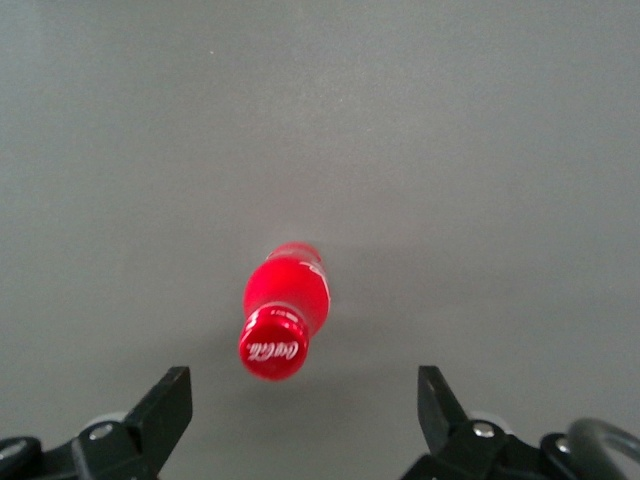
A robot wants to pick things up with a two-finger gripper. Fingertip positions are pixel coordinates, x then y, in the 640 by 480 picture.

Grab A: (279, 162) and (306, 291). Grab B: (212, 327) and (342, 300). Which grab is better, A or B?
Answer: B

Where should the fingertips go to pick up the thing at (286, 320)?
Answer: [[224, 298], [334, 319]]

